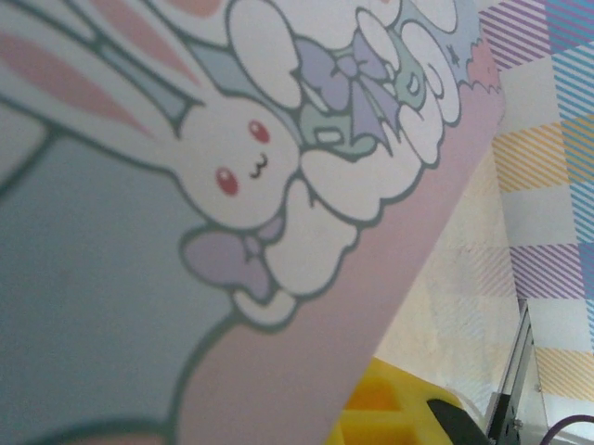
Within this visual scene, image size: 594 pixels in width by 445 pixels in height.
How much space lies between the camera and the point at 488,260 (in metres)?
0.42

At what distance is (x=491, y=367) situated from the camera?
39.6cm

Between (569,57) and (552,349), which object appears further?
(552,349)

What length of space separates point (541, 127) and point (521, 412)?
0.39m

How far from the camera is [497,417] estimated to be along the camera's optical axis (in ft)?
1.28

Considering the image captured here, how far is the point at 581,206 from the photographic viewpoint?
503 millimetres

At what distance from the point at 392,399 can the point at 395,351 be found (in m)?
0.18

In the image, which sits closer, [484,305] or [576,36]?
[484,305]

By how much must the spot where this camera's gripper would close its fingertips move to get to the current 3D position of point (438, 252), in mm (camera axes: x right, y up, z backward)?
(123, 11, -212)

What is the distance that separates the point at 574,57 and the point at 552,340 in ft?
1.37

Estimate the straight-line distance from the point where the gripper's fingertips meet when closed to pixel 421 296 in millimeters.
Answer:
203

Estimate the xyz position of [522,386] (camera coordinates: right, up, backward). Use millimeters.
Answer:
(319, -224, -497)

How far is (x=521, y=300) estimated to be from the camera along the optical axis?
1.889 feet

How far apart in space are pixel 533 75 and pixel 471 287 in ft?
1.09

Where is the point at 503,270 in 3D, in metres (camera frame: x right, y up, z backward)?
(0.278, -0.061, -0.475)

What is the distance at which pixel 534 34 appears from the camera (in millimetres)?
482

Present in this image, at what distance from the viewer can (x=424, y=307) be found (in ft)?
0.90

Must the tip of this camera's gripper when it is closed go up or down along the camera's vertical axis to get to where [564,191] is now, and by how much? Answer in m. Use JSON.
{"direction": "up", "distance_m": 0.081}

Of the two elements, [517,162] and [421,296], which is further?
[517,162]

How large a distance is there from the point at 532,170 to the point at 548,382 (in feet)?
1.17

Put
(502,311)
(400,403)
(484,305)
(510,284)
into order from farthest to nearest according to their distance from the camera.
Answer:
(510,284) → (502,311) → (484,305) → (400,403)

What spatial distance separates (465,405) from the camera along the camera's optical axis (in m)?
0.32

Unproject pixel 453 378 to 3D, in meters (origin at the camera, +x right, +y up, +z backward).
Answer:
(0.137, -0.131, -0.305)

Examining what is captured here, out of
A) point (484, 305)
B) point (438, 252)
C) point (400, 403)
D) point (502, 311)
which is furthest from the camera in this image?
point (502, 311)

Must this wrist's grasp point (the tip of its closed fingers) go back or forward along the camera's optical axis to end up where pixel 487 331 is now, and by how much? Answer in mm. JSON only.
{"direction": "forward", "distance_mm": 304}

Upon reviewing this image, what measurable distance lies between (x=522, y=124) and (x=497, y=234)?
174 mm

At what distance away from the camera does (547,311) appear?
56.7 centimetres
